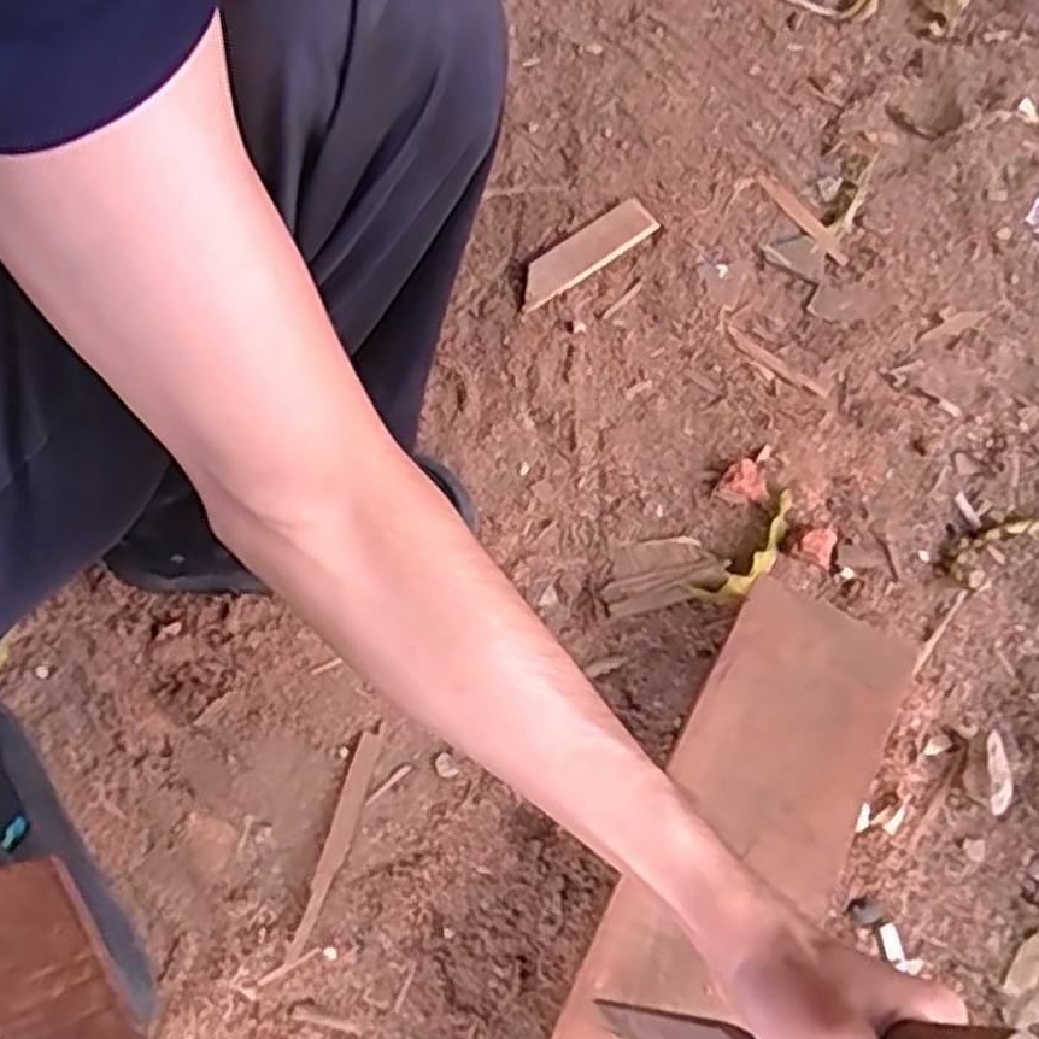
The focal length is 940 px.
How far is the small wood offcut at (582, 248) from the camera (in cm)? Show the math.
Edges: (520, 308), (655, 218)
Physical span ≈ 13.3 cm
Apparent span = √((655 - 520)² + (308 - 218)²) = 162 px
Distance = focal length × physical span / apparent span = 940 × 13.3 / 162 = 77.2 cm
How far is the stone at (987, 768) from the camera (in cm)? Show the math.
Edges: (976, 733), (998, 816)
Physical span ≈ 5.9 cm
Apparent span = √((998 - 976)² + (816 - 733)²) = 86 px
Distance = focal length × physical span / apparent span = 940 × 5.9 / 86 = 64.5 cm
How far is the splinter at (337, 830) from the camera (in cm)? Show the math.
Edges: (374, 726), (300, 956)
Physical span ≈ 15.6 cm
Apparent span = √((374 - 300)² + (956 - 726)²) = 242 px
Distance = focal length × physical span / apparent span = 940 × 15.6 / 242 = 60.6 cm
